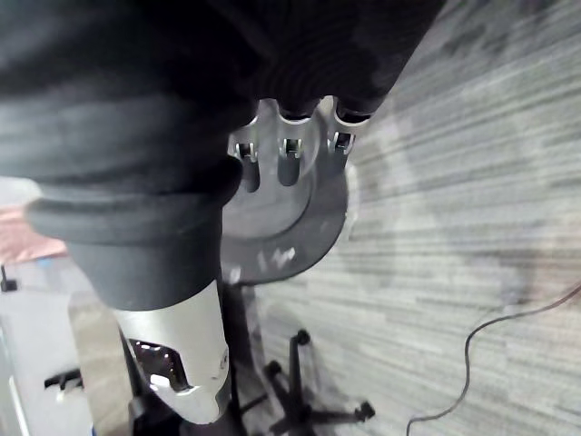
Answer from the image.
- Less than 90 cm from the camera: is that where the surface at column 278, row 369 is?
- no
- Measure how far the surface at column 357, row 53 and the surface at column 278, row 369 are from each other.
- I'd say 146.1 cm.
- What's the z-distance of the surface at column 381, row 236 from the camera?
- Roughly 78.6 cm.
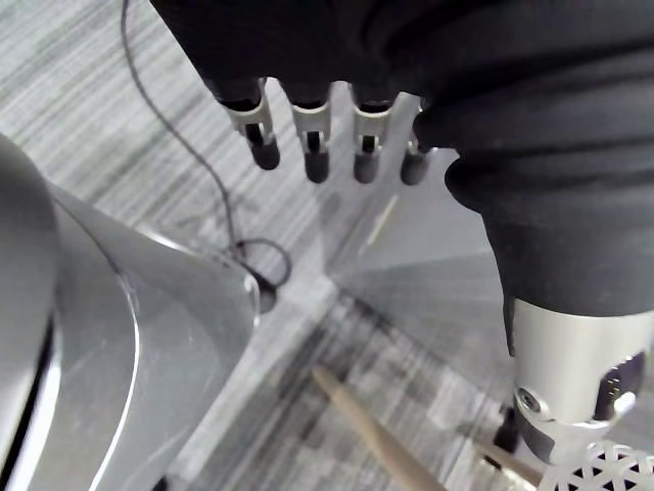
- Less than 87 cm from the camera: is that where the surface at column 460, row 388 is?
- yes
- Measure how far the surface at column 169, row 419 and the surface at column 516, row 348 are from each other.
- I'd say 16.2 cm.
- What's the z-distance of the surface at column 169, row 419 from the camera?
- Roughly 15.6 cm.
